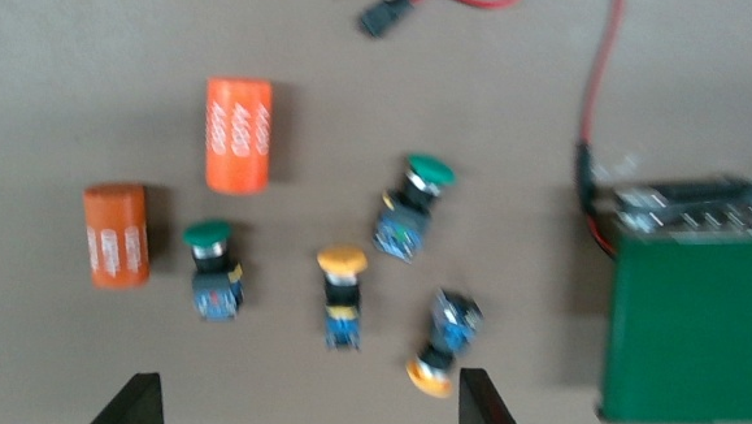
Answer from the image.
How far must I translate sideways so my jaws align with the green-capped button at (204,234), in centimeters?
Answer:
Left by 10.4 cm.
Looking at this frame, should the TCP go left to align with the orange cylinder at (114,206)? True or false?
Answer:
True.
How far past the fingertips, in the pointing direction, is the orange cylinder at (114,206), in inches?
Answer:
Around 9.0 in.
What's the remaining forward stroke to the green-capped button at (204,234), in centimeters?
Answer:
Around 24.3 cm.
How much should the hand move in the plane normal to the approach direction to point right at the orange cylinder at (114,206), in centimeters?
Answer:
Left by 16.9 cm, up by 3.1 cm.
